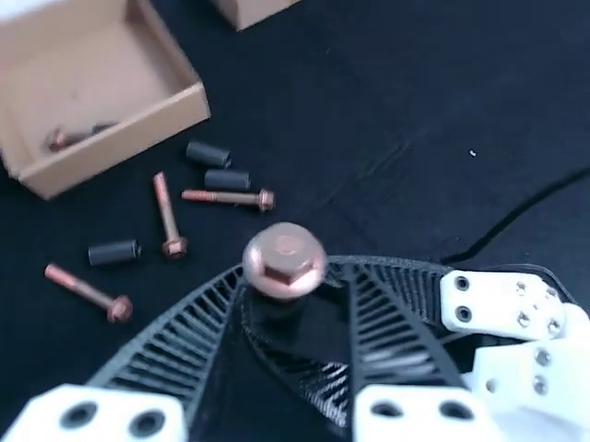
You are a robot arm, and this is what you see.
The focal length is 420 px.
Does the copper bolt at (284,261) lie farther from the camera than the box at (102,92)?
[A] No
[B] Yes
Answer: A
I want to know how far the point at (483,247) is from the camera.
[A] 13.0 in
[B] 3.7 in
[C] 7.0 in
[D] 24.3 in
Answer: A
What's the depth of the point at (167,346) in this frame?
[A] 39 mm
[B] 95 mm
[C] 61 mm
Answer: B
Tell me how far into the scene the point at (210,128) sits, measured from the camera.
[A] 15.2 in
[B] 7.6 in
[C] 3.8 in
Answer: A
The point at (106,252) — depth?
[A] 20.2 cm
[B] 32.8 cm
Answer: B
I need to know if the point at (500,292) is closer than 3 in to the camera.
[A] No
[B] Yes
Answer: A
